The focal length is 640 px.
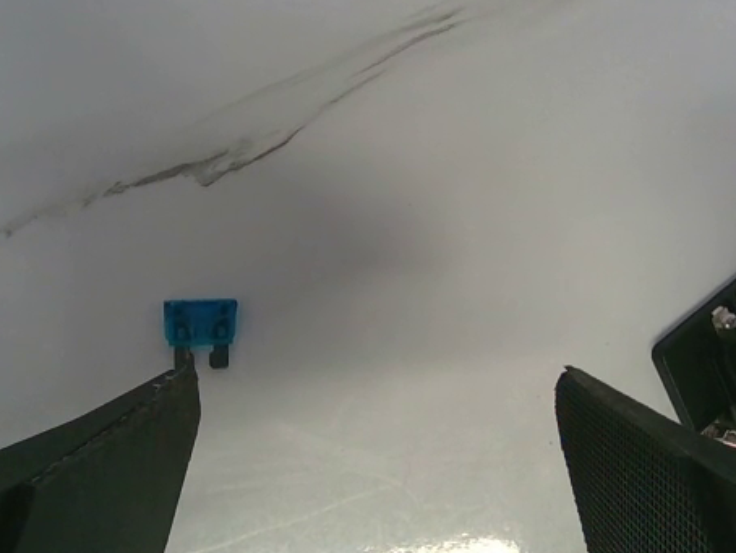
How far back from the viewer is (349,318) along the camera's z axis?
0.611ft

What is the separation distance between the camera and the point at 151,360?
0.549 feet

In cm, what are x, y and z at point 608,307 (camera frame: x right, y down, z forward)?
(8.4, 1.1, 21.9)

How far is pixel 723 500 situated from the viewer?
0.074m

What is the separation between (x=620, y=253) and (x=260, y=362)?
0.130m

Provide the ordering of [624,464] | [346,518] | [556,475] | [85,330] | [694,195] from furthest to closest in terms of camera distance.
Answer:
1. [694,195]
2. [556,475]
3. [346,518]
4. [85,330]
5. [624,464]

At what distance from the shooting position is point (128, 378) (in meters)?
0.166

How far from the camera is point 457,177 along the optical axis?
0.198 m

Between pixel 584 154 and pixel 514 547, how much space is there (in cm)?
13.4

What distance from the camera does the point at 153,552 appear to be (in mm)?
123

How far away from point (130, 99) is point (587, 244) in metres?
0.149

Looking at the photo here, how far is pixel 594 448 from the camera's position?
4.83 inches

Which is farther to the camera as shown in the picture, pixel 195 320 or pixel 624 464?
pixel 195 320

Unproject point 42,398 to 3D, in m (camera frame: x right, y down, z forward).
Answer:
(-0.082, 0.031, 0.159)

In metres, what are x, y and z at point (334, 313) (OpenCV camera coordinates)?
(-0.010, 0.011, 0.185)

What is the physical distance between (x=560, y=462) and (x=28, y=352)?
166mm

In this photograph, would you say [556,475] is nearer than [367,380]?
No

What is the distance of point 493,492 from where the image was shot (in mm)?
204

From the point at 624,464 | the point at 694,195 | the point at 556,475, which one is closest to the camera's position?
the point at 624,464

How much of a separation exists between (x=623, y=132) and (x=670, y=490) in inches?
6.34

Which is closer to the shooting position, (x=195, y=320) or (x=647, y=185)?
(x=195, y=320)

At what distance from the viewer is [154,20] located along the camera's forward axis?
0.167 m

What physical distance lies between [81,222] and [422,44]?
11.0 centimetres
